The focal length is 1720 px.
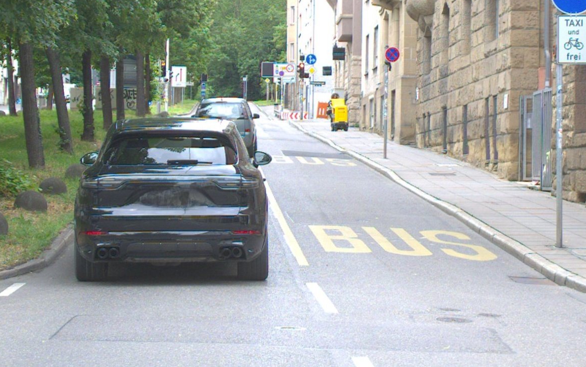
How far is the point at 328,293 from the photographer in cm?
1686

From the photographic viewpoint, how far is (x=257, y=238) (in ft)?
54.4

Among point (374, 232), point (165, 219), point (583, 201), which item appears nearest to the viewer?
point (165, 219)

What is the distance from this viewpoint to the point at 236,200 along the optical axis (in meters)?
16.5

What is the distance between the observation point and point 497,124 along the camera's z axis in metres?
41.1

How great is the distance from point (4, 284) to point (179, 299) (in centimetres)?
252

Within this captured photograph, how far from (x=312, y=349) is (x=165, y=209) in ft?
13.9

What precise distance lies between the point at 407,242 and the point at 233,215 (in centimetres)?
759

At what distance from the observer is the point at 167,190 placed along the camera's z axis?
53.8 ft

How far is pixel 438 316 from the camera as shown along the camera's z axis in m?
15.3

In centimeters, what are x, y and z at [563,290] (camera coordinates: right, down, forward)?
(299, 117, 1911)

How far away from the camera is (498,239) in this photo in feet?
81.8

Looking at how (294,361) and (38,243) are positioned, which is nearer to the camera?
(294,361)

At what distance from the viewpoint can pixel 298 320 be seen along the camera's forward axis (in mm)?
14225

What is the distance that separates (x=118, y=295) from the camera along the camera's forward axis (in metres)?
16.4

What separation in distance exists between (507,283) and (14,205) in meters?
8.33

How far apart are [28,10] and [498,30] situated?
22391 millimetres

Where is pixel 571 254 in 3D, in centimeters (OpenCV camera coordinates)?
(350, 89, 2175)

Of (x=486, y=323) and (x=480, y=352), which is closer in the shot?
(x=480, y=352)

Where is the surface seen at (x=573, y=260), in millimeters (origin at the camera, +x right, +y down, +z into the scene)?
(3418, 932, 21081)

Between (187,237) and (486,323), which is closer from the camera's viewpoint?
(486,323)

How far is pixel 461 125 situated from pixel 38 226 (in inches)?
1093

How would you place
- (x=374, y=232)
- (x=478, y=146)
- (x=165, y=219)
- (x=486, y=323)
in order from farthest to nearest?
(x=478, y=146) > (x=374, y=232) > (x=165, y=219) > (x=486, y=323)
